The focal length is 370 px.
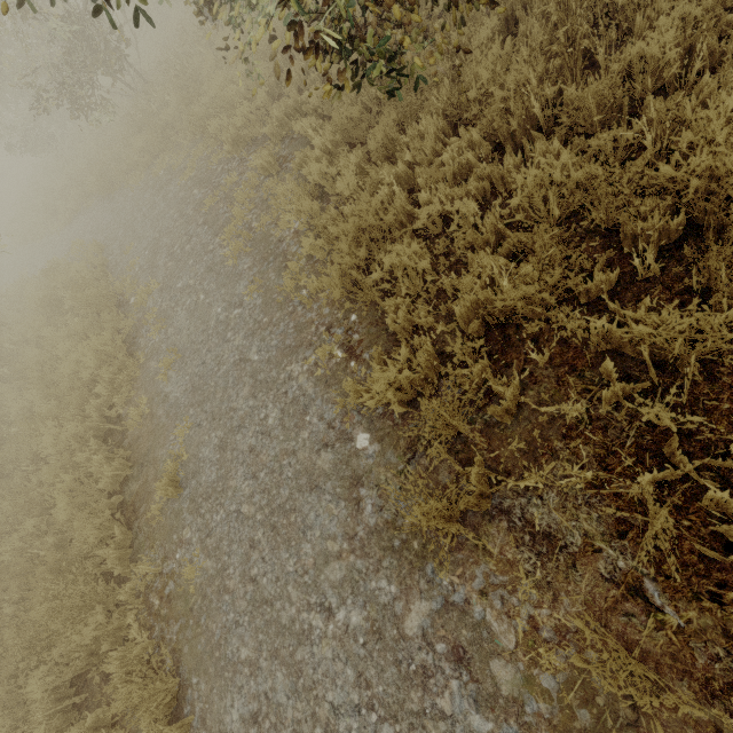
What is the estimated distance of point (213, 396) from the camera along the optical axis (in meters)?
5.00

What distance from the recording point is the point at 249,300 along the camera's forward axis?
5461mm

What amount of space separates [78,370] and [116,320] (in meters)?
1.22

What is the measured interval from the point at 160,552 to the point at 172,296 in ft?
15.0

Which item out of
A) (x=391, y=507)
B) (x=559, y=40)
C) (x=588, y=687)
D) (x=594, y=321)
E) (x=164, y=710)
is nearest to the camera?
(x=588, y=687)

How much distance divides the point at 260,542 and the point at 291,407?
1.39m

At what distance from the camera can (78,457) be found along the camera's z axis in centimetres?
564

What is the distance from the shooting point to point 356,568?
3016 mm

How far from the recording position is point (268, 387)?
4.47 metres

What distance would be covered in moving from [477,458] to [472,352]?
1.05 m

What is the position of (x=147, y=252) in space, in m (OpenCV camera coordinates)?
(-5.15, -2.68, 8.61)

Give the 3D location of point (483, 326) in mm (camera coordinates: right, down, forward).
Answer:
(1017, -342, 3174)

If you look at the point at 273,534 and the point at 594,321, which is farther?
the point at 273,534

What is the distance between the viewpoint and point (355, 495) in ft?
10.8

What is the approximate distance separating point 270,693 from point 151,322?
6255 millimetres

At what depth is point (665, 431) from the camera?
2.30 m

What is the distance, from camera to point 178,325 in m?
6.35

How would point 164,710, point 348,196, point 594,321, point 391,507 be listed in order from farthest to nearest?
point 348,196, point 164,710, point 391,507, point 594,321

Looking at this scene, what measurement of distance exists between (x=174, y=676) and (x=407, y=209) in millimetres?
5288

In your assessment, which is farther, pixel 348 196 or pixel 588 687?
pixel 348 196

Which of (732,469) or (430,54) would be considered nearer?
(732,469)

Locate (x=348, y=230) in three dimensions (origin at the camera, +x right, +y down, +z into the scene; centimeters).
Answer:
(-20, -152, 412)

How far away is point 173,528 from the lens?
4.39m
